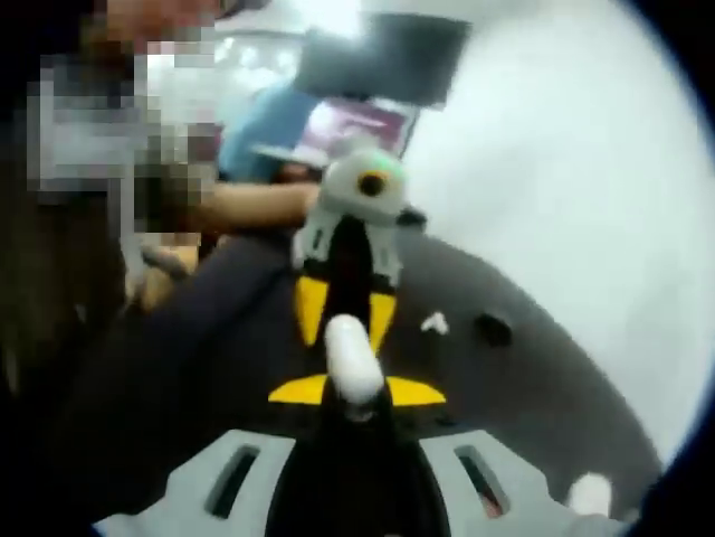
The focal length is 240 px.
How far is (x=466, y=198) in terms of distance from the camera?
1.01m

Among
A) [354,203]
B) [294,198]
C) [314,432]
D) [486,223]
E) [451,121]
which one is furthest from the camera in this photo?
[451,121]

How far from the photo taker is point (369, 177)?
0.19 m

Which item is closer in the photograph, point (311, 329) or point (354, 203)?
point (311, 329)

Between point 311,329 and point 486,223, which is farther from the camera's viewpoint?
point 486,223

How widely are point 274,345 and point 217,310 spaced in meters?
0.05

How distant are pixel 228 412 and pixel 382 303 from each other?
0.443ft

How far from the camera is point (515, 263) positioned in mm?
647

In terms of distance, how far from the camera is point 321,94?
0.73 metres

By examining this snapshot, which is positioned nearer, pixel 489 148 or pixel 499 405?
pixel 499 405

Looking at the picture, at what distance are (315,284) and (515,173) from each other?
35.02 inches

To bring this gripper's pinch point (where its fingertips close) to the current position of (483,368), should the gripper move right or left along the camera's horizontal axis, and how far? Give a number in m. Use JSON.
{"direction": "right", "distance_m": 0.111}

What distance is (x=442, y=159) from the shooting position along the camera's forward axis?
1.31m

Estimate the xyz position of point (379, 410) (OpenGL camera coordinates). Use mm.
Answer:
(9, -60, -90)

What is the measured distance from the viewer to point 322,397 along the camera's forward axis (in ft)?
0.29

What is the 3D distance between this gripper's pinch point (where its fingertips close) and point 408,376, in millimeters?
49

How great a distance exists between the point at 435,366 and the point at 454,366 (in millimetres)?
22

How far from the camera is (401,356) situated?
0.18 m

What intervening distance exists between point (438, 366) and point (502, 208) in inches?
31.88

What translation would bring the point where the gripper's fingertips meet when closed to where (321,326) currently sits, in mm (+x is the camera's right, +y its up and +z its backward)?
(-41, 11, -58)

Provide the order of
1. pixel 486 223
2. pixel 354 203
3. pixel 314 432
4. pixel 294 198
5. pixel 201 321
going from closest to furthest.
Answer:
pixel 314 432
pixel 201 321
pixel 354 203
pixel 294 198
pixel 486 223

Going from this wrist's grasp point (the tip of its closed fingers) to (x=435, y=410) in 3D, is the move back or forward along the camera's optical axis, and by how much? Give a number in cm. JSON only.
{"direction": "back", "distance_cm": 5.0}

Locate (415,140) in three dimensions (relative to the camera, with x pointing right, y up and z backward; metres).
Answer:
(0.533, 1.211, -1.917)

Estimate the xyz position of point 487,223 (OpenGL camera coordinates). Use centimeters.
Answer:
(52.0, 19.1, -83.3)

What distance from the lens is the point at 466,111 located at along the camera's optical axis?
1080mm

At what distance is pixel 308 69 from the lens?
0.71 m

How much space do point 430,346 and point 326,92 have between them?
932mm
